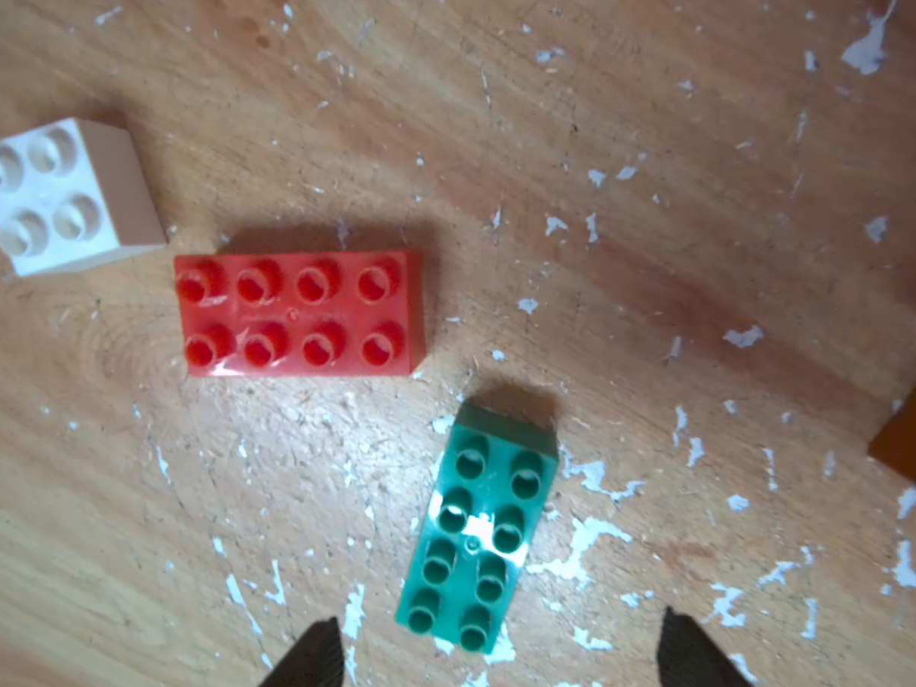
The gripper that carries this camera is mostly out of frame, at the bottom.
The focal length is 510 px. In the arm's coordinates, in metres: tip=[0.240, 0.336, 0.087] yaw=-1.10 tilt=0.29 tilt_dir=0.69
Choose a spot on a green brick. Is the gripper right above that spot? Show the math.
Green brick: at (481, 536)
Spot straight below the gripper: (514, 520)
Error right in the picture ≈ -0.010 m
Error up in the picture ≈ -0.007 m
Picture right, in the arm's axes = (cos(yaw), sin(yaw)) = (cos(-1.10), sin(-1.10)) = (0.454, -0.891)
Picture up, in the arm's axes = (-sin(yaw), cos(yaw)) = (0.891, 0.454)
Move = error right × picture right + error up × picture up = -0.010 × (0.454, -0.891) + (-0.007) × (0.891, 0.454) = (-0.011, 0.006) m
New position = tip + move = (0.240, 0.336) + (-0.011, 0.006) = (0.229, 0.342) m
Length of the move = √((-0.011)² + 0.006²) = 0.013 m
Lined up (within 0.02 m)? 0.013 < 0.02, so yes
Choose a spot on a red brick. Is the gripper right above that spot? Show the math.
Red brick: at (302, 317)
Spot straight below the gripper: (514, 520)
Error right in the picture ≈ -0.058 m
Error up in the picture ≈ 0.052 m
Picture right, in the arm's axes = (cos(yaw), sin(yaw)) = (cos(-1.10), sin(-1.10)) = (0.454, -0.891)
Picture up, in the arm's axes = (-sin(yaw), cos(yaw)) = (0.891, 0.454)
Move = error right × picture right + error up × picture up = -0.058 × (0.454, -0.891) + 0.052 × (0.891, 0.454) = (0.020, 0.075) m
New position = tip + move = (0.240, 0.336) + (0.020, 0.075) = (0.260, 0.411) m
Length of the move = √(0.020² + 0.075²) = 0.078 m
Lined up (within 0.02 m)? 0.078 ≥ 0.02, so no
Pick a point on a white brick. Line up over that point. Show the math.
White brick: at (63, 194)
Spot straight below the gripper: (514, 520)
Error right in the picture ≈ -0.120 m
Error up in the picture ≈ 0.081 m
Picture right, in the arm's axes = (cos(yaw), sin(yaw)) = (cos(-1.10), sin(-1.10)) = (0.454, -0.891)
Picture up, in the arm's axes = (-sin(yaw), cos(yaw)) = (0.891, 0.454)
Move = error right × picture right + error up × picture up = -0.120 × (0.454, -0.891) + 0.081 × (0.891, 0.454) = (0.018, 0.144) m
New position = tip + move = (0.240, 0.336) + (0.018, 0.144) = (0.258, 0.480) m
Length of the move = √(0.018² + 0.144²) = 0.145 m
Lined up to begin with (within 0.02 m)? 0.145 ≥ 0.02, so no
